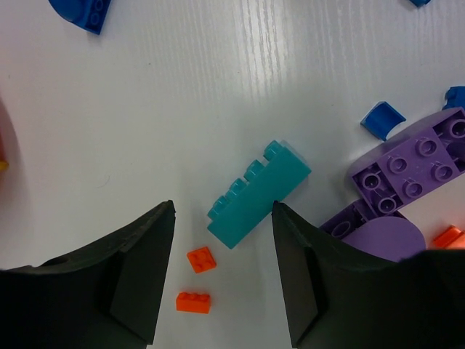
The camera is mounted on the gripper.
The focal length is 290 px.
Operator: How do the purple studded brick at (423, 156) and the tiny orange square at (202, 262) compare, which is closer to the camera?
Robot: the purple studded brick
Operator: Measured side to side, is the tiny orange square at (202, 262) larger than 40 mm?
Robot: nope
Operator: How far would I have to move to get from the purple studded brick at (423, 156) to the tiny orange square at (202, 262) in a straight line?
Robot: 15.0 cm
